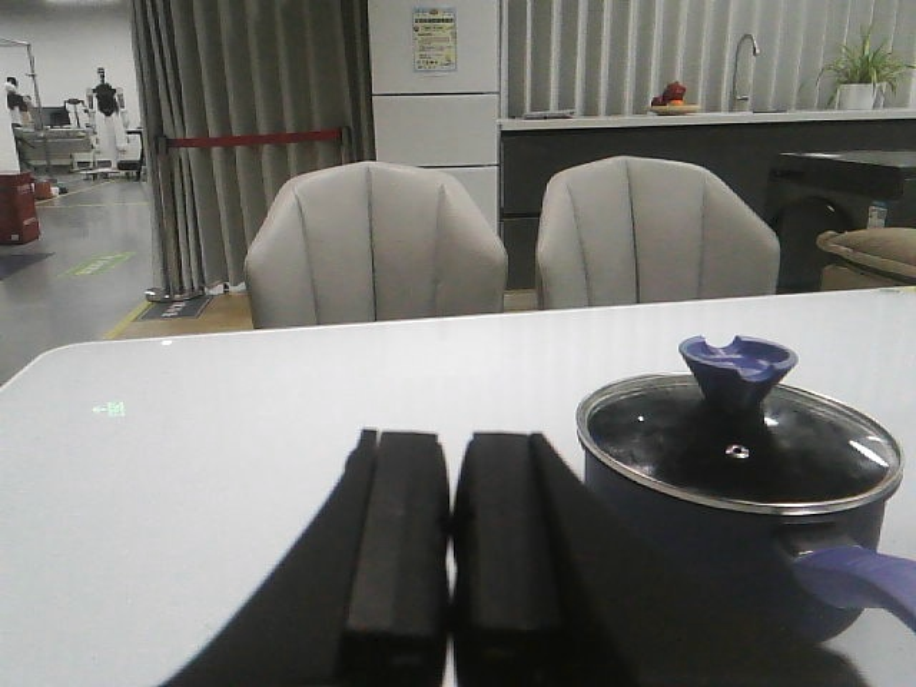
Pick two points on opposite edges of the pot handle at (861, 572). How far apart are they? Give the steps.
Real size ~ 2.5 cm
Edges: (851, 607), (868, 550)
Size in the image = sqrt((868 - 851)**2 + (607 - 550)**2) = 59 px
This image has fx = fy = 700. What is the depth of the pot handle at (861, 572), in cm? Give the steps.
Distance from the camera = focal length * real size / size in the image = 700 * 2.5 / 59 = 29.7 cm
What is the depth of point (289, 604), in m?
0.073
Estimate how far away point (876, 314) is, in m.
0.905
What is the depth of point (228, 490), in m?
0.525
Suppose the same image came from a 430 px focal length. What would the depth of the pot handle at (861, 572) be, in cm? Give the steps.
Distance from the camera = focal length * real size / size in the image = 430 * 2.5 / 59 = 18.2 cm
